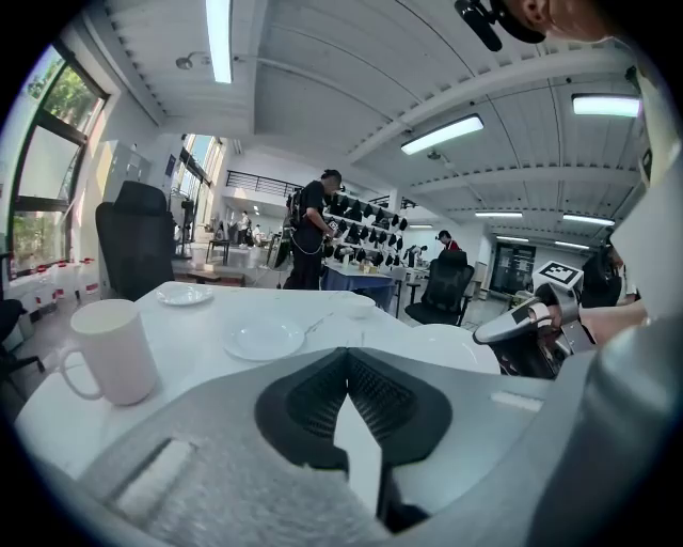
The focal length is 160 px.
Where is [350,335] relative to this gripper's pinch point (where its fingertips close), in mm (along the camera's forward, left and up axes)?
(231, -6, -95)

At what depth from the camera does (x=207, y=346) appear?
0.657 ft

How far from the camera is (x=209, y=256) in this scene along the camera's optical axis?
263.9cm

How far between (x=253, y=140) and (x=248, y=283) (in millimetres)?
2621

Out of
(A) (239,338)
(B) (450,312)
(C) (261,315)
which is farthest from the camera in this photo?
(B) (450,312)

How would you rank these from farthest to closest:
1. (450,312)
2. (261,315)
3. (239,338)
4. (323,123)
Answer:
(323,123)
(450,312)
(261,315)
(239,338)

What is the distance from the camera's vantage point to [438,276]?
1788 mm

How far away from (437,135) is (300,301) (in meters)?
2.41

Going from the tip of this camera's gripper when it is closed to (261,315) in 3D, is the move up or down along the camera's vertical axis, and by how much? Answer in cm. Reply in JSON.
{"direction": "down", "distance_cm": 5.7}

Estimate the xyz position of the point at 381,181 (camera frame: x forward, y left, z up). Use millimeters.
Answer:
(3570, -899, 2111)

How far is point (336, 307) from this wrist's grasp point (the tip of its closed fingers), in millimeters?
393

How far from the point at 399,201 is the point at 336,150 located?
2.00 meters

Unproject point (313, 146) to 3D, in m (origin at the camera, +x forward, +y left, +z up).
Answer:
(2.749, 0.615, 2.426)

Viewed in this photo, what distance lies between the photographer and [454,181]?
2.90 m

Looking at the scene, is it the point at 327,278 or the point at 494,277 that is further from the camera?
the point at 494,277

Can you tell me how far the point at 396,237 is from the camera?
11.031ft

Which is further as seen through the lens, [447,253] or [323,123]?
[323,123]

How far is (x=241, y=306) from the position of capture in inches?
14.53

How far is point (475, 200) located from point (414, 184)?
5.768 ft

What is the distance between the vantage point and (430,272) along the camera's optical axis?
1.87 m

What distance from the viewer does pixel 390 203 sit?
3966 millimetres

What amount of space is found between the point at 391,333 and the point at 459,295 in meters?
1.67

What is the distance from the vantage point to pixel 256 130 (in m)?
2.15

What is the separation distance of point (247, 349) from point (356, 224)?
282.3 centimetres

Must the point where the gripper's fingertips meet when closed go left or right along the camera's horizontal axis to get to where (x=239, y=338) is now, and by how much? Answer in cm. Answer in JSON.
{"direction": "left", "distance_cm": 19.1}

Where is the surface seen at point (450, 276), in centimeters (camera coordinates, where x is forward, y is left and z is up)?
(168.6, -124.3, -8.8)

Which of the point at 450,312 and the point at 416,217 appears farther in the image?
the point at 416,217
